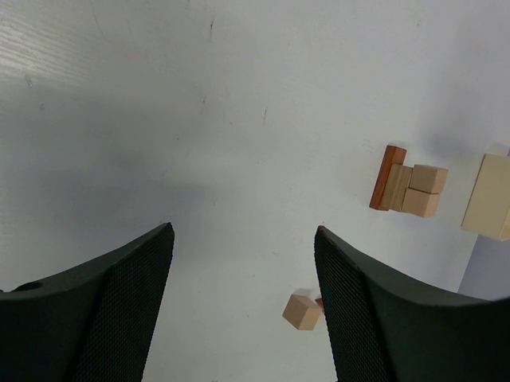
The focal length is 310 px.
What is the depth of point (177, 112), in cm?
24.2
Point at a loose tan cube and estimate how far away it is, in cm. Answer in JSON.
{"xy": [303, 311], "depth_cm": 36.7}
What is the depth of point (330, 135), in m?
0.350
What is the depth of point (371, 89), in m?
0.371
